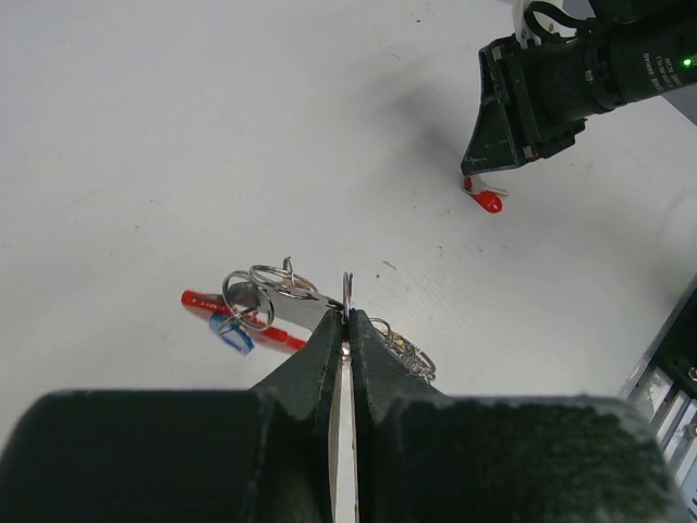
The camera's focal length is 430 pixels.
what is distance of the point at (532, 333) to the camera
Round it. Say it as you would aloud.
Forty centimetres
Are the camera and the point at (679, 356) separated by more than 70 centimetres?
No
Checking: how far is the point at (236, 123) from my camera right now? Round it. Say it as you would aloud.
Forty-two centimetres
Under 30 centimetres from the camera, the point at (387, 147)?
No
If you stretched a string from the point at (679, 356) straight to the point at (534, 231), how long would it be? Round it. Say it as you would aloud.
Nineteen centimetres
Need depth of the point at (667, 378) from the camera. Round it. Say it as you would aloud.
Forty-two centimetres
